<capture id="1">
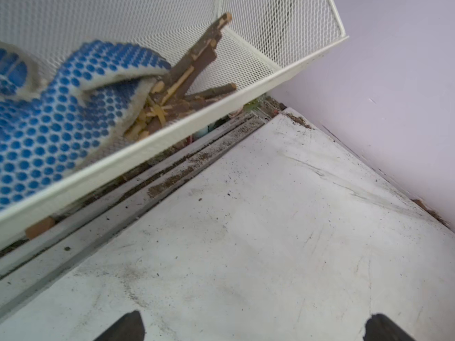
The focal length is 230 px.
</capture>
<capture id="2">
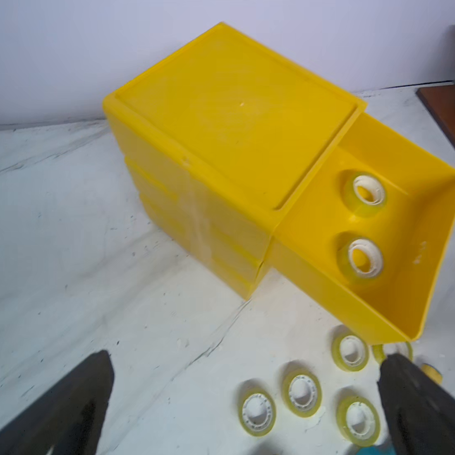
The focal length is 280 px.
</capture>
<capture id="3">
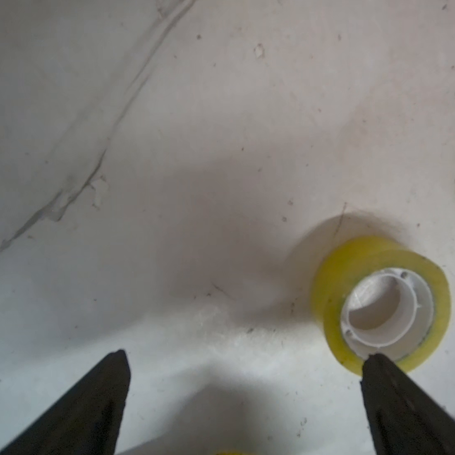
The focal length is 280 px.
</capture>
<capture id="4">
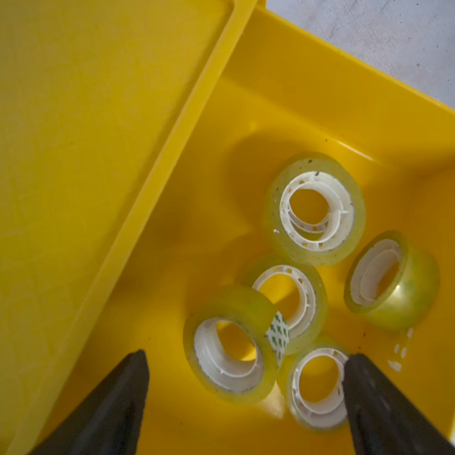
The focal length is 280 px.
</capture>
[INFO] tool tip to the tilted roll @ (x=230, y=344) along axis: 0.04 m
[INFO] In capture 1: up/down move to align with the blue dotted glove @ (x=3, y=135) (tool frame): Up: 0.07 m
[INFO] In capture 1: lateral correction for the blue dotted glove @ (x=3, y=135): Left
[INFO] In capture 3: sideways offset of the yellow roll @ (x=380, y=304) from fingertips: Right: 0.06 m
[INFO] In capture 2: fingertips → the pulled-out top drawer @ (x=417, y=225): 0.29 m
